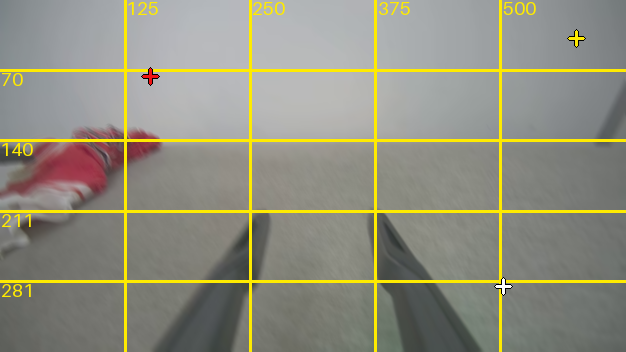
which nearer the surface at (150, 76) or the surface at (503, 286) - the surface at (503, 286)
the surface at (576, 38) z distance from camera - 13 inches
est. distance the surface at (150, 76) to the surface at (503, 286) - 27 inches
